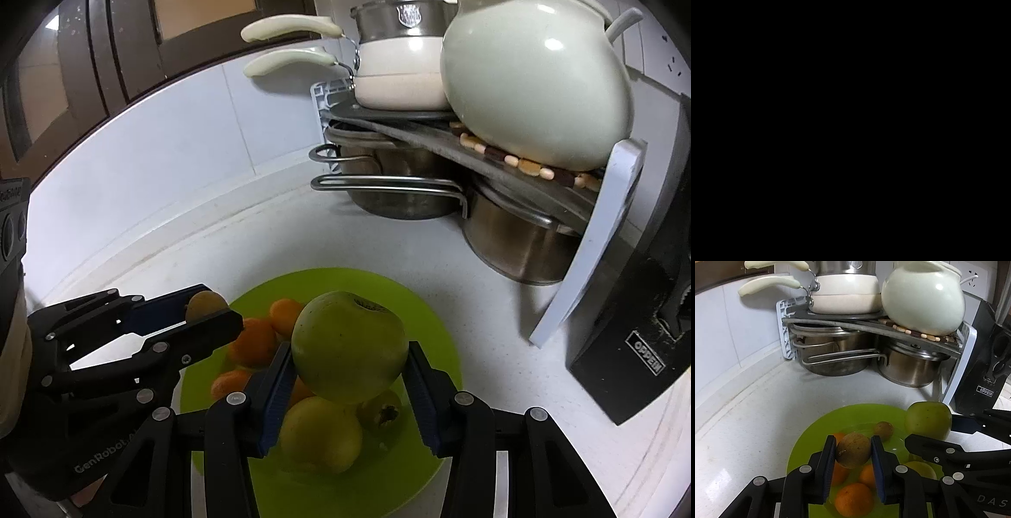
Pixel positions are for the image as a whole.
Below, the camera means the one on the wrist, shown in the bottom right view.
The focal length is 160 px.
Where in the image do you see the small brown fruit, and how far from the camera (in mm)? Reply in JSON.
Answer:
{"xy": [854, 450], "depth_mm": 101}

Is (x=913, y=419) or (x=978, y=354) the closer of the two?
(x=913, y=419)

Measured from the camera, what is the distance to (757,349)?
0.326m

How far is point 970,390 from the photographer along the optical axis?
0.240 metres

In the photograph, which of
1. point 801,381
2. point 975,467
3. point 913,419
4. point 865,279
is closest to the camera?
point 975,467

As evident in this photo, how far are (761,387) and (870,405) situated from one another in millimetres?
248

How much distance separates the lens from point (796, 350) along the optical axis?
1.305 ft

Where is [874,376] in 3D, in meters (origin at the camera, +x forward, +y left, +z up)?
(0.361, -0.049, 0.031)

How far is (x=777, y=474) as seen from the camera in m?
0.172

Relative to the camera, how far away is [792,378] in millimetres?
344

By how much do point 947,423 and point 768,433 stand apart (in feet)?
0.830

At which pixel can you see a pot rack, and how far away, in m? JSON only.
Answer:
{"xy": [960, 362], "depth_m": 0.200}

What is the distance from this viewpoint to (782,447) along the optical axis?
0.681ft

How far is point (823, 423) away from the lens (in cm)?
22.5

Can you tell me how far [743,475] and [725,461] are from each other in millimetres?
49

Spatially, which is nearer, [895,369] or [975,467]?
[975,467]

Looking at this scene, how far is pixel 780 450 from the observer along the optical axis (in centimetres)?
20.1

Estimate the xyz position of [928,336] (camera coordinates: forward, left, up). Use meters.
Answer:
(0.225, -0.122, 0.089)

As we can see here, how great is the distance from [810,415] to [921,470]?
0.643ft

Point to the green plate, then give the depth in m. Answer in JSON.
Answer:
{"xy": [814, 441], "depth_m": 0.203}
